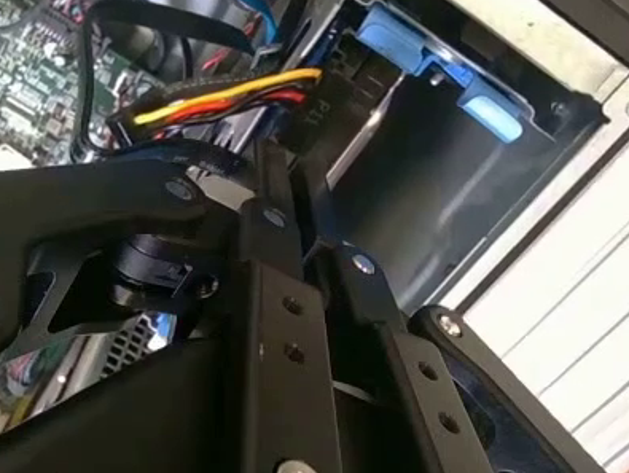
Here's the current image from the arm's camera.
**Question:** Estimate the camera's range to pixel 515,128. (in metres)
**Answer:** About 0.158 metres.

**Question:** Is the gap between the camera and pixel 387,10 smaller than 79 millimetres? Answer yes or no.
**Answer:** No.

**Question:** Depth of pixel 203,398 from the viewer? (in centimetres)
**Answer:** About 7.9 centimetres.

